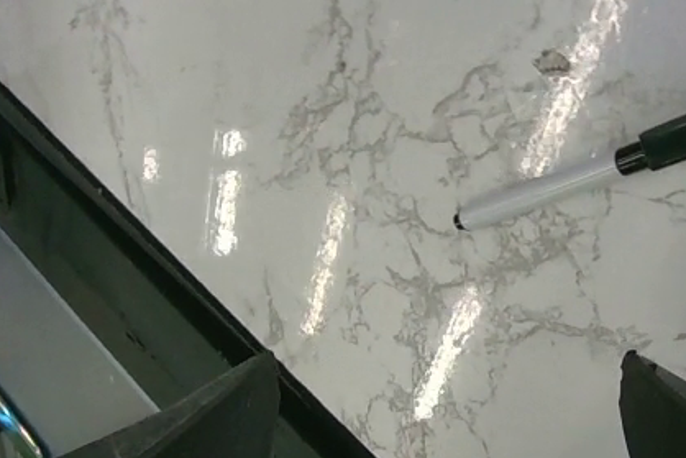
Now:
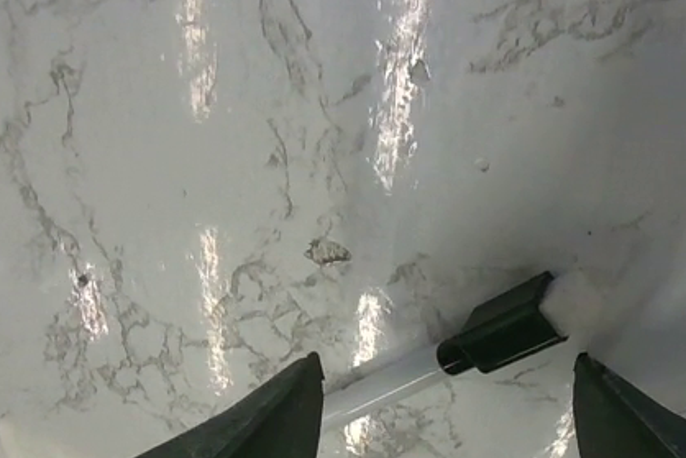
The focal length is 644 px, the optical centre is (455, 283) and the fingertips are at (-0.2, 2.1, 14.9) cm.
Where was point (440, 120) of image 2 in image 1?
out of view
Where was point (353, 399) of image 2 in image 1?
[523, 194]
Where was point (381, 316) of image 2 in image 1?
[576, 125]
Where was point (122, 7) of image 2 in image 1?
out of view
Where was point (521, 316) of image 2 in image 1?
out of view
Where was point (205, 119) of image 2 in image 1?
out of view
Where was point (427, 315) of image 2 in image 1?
[614, 129]
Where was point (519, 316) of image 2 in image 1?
out of view
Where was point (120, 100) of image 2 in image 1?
out of view
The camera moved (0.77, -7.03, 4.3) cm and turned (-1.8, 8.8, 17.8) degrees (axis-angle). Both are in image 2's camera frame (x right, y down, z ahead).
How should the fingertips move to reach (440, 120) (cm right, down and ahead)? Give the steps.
Match in image 1: out of view, so can't triangulate
Depth by eye ≈ 13.0 cm
Right of the camera = (x - centre x) · depth / focal length = (440 - 455) · 13.0 / 644 = -0.3 cm
Down from the camera = (y - centre y) · depth / focal length = (120 - 283) · 13.0 / 644 = -3.3 cm
From the fingertips = (right, down, depth) - fingertips = (-0.3, -3.3, 13.0) - (-0.2, 2.1, 14.9) = (-0.1, -5.4, -1.9) cm
Between the fingers? no
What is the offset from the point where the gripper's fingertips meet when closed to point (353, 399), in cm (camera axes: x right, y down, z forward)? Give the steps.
Match in image 1: (523, 194)
Lens distortion: small
With the camera's turn undone = (523, 194) rotated by (1.8, -8.8, -17.8) degrees = (392, 172)
Shift in y = 172 - 399 = -227 px
Pixels from centre = 172 - 283 = -111 px
Depth = (focal length · move down - pixels from centre · move ahead) / shift = (644 · (-7.03) - (-111) · 4.3) / (-227) = (-4527.32 - (-477.3)) / (-227) = -4050.02 / (-227) = 17.8 cm
Right of the camera = (x - centre x) · depth / focal length = (353 - 455) · 17.8 / 644 = -2.8 cm
Down from the camera = (y - centre y) · depth / focal length = (399 - 283) · 17.8 / 644 = 3.2 cm
From the fingertips = (right, down, depth) - fingertips = (-2.8, 3.2, 17.8) - (-0.2, 2.1, 14.9) = (-2.6, 1.1, 2.9) cm
Between the fingers? no
